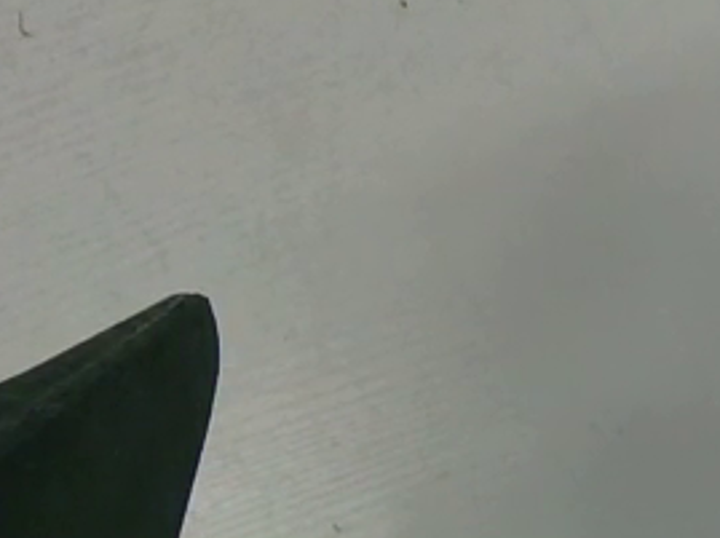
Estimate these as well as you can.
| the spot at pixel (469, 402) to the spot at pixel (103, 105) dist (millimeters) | 133 |
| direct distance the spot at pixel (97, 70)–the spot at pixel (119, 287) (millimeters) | 65 |
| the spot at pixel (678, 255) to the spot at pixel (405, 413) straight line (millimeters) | 84 |
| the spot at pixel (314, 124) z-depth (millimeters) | 300 |
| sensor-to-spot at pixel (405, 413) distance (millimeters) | 277 |
